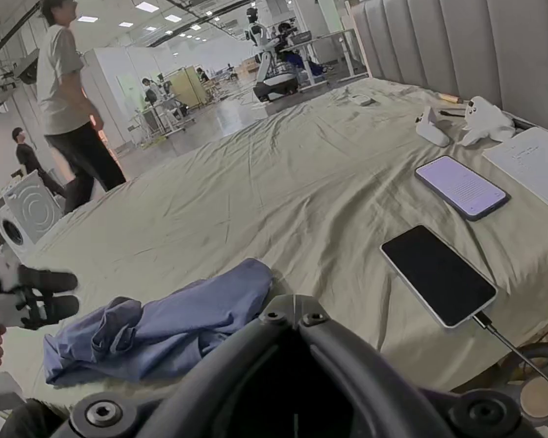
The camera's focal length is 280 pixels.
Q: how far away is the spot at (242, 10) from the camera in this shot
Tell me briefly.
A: It's 603.7 centimetres away.
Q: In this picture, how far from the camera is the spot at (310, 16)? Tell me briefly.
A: I'd say 463.4 centimetres.
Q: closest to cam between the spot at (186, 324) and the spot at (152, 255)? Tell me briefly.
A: The spot at (186, 324), I think.
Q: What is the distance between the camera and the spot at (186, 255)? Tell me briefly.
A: I'd say 52.3 centimetres.
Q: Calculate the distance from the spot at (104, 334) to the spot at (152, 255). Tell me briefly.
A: The distance is about 28.0 centimetres.
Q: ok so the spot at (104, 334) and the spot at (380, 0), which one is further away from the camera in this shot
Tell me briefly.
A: It's the spot at (380, 0).
